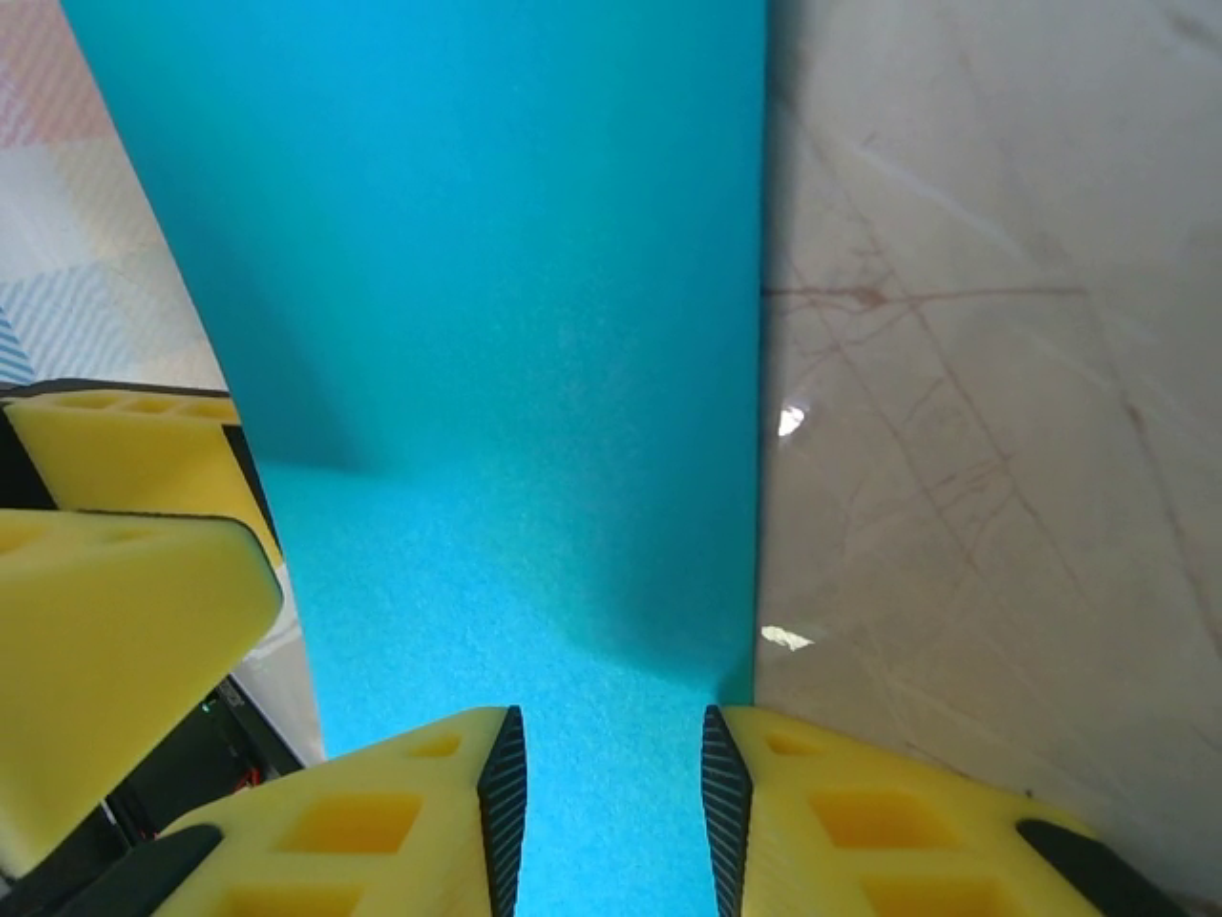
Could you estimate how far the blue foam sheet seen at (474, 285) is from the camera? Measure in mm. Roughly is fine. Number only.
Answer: 79
